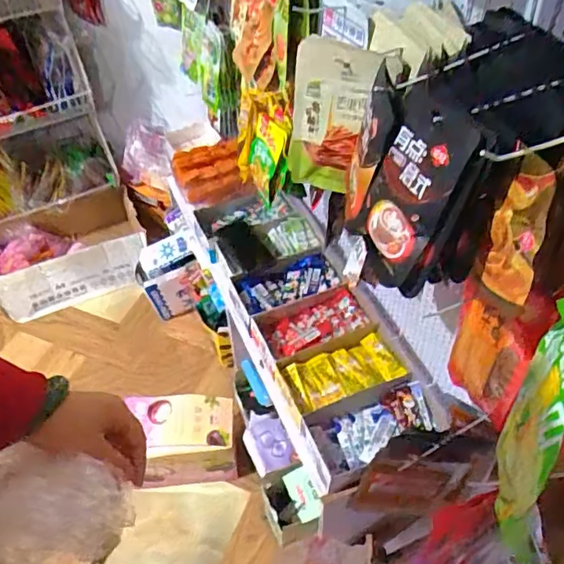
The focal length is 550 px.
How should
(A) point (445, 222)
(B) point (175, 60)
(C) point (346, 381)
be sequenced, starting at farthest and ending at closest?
(B) point (175, 60), (C) point (346, 381), (A) point (445, 222)

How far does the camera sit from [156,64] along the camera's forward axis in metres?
1.520

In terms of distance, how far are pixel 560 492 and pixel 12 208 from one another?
4.909 feet

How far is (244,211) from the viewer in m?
1.288

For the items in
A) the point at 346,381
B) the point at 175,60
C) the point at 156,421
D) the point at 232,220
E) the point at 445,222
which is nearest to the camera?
the point at 445,222

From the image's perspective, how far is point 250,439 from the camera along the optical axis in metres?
1.111

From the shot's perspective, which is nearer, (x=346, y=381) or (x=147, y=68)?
(x=346, y=381)

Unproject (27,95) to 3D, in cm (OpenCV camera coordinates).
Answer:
(-71.2, -52.2, 154.4)

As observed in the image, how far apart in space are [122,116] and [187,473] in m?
1.020

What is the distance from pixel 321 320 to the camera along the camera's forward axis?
1.114 m

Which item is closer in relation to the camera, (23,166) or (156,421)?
(156,421)

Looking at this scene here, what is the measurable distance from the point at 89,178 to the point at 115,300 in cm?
37.7

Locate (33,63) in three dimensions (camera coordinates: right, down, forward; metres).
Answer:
(-0.651, -0.573, 1.444)

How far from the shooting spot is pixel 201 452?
1124 mm

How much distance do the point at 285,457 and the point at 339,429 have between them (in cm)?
16.3

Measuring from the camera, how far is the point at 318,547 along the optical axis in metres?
0.834

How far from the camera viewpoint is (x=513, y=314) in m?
0.651

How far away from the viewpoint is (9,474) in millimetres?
406

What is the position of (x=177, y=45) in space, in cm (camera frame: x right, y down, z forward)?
(-27.0, -61.3, 142.8)

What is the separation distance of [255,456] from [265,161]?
0.570 m

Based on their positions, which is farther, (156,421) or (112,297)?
(112,297)

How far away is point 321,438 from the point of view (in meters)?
0.986

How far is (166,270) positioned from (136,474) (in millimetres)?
967
